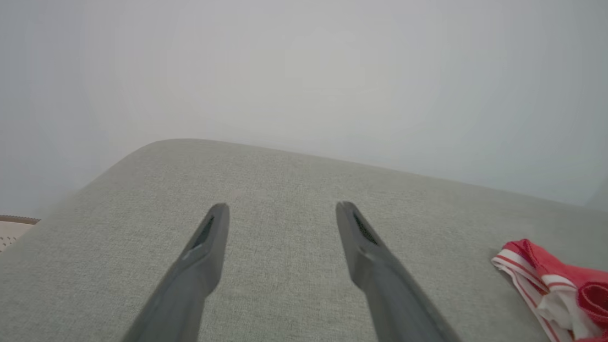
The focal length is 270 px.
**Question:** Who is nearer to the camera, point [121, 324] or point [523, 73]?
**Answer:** Point [121, 324]

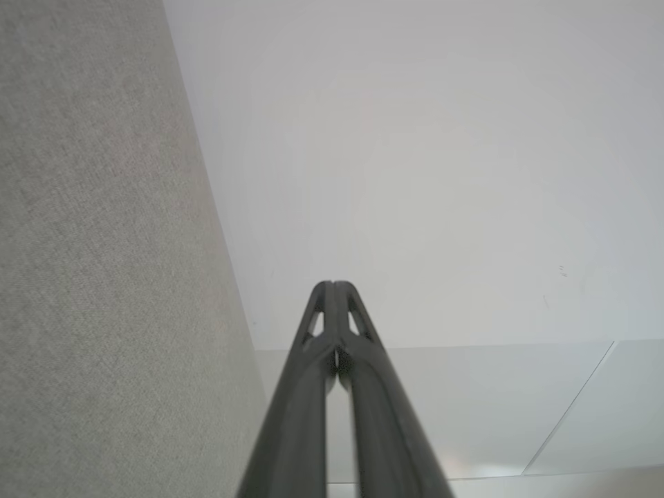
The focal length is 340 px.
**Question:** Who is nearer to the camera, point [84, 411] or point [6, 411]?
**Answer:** Point [6, 411]

